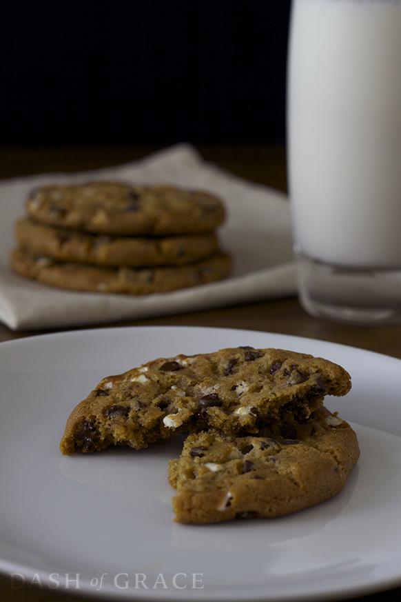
What's the depth to the point at x=337, y=47?
[A] 86.4 cm
[B] 41.7 cm
B
Can you estimate how far the chocolate chip cookie seen at x=202, y=396 is from the point at x=337, y=47?
[A] 16.8 cm
[B] 11.4 cm
A
What's the range from the camera to the chocolate chip cookie seen at x=202, y=396?
[A] 31.7 cm
[B] 10.1 cm
[C] 17.9 cm
[D] 5.7 cm
A
Let me know the depth of the point at x=108, y=448.
[A] 31.8 cm
[B] 61.1 cm
A
Tell me the distance between the point at x=7, y=427 and the point at x=108, y=501.
[A] 10.7 cm
[B] 22.2 cm
[C] 5.2 cm
C
